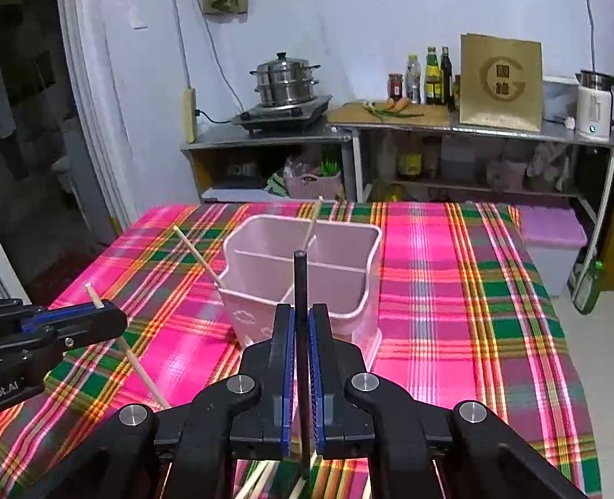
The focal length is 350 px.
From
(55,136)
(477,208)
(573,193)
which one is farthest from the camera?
(55,136)

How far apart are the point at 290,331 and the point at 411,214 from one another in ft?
1.818

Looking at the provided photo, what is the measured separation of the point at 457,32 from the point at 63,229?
296.9 cm

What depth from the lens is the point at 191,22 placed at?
1.241 meters

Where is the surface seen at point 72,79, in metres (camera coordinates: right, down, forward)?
(-0.928, -0.657, 1.012)

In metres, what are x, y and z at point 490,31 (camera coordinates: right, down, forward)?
(0.803, -0.922, 1.119)

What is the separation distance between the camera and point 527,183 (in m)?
1.285

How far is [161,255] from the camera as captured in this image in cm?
59.9

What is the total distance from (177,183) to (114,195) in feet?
0.948

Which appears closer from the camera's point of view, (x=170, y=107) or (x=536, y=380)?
(x=536, y=380)

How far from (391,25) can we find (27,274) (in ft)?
8.886

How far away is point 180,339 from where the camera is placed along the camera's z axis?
41.6 centimetres

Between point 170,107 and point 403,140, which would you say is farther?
point 403,140

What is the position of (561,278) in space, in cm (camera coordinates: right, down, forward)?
(106.9, 13.8, 116.1)

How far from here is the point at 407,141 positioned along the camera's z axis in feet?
4.627

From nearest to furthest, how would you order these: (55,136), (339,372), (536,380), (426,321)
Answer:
(339,372) < (536,380) < (426,321) < (55,136)

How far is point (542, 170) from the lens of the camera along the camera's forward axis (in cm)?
122.4

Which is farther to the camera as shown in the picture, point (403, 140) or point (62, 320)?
point (403, 140)

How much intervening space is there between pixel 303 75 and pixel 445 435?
55.66 inches

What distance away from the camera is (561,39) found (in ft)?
3.257

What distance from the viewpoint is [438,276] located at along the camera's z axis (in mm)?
462

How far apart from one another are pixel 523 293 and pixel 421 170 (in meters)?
1.164

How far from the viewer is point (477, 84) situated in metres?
0.934
